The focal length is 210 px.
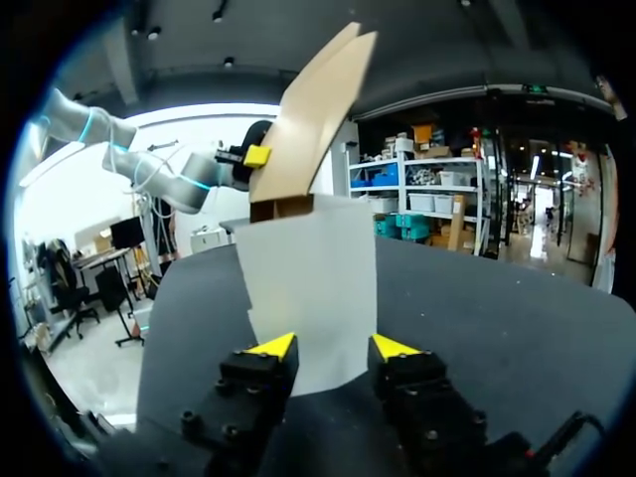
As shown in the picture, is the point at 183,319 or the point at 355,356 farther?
the point at 183,319

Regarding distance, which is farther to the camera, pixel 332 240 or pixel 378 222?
pixel 378 222

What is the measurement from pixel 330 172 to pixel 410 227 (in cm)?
190.9

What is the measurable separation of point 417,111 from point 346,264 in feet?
12.964

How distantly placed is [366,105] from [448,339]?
403.8 cm

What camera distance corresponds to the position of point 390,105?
285.4 cm

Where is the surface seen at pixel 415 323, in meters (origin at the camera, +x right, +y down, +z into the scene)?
(0.099, 0.081, 0.226)

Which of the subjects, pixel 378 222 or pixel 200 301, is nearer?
pixel 200 301

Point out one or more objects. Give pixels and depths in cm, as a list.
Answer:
- wide pale sheet [307,289]: 12.0 cm

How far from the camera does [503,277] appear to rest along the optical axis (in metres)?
0.319

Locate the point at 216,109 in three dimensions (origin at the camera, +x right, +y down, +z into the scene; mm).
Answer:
(-1739, -2170, 2163)

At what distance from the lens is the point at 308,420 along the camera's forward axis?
0.114 metres

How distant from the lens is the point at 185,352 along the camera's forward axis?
0.568 feet

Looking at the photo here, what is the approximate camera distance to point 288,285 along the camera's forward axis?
0.115 m

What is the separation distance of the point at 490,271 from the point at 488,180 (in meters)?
2.603

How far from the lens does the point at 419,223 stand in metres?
2.531

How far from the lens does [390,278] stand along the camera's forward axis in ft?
1.199

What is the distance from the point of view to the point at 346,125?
11.596ft
